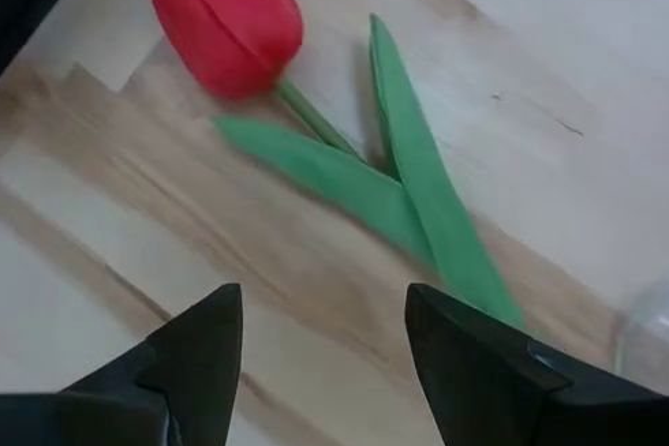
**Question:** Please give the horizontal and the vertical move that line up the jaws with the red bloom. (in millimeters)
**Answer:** Left by 24 millimeters / up by 67 millimeters

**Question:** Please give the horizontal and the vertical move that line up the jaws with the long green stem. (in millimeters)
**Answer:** Left by 9 millimeters / up by 49 millimeters

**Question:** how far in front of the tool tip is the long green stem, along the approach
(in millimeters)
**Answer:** 46 millimeters

